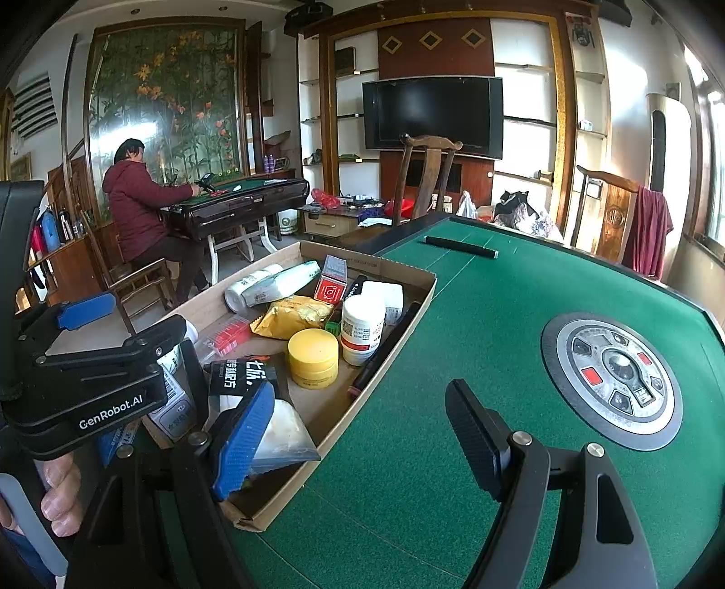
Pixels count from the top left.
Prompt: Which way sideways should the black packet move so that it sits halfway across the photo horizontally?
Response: right

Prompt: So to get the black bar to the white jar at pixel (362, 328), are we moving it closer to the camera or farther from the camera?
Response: closer

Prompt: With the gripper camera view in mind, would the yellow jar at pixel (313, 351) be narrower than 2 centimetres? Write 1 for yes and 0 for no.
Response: 0

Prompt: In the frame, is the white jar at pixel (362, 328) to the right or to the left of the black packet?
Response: right

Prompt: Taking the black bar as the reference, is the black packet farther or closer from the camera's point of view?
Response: closer

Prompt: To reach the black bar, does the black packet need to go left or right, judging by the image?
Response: right

